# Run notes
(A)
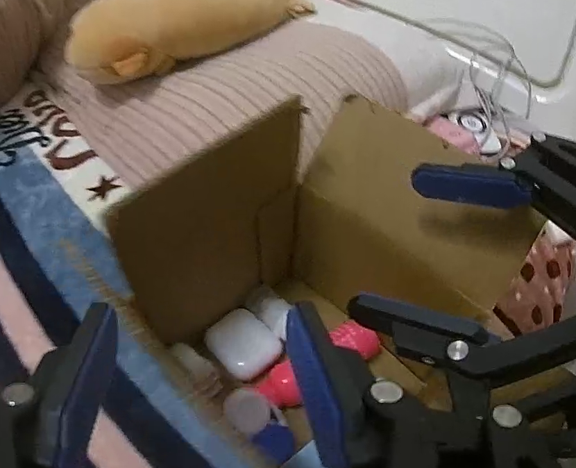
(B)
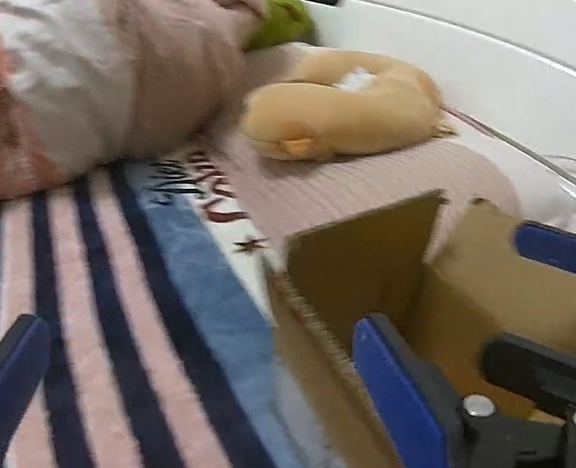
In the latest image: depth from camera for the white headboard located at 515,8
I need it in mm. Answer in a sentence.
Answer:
The white headboard located at 515,8 lies at roughly 561 mm from the camera.
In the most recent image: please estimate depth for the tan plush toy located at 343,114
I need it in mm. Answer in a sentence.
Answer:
The camera is separated from the tan plush toy located at 343,114 by 523 mm.
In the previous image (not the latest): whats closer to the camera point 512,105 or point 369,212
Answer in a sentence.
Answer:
Measured from the camera, the closer of point 512,105 and point 369,212 is point 369,212.
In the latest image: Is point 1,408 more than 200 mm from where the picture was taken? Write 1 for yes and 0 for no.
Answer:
0
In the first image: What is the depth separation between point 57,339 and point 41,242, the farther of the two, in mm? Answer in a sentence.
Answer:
The distance from the camera to point 41,242 exceeds that to point 57,339 by 62 mm.
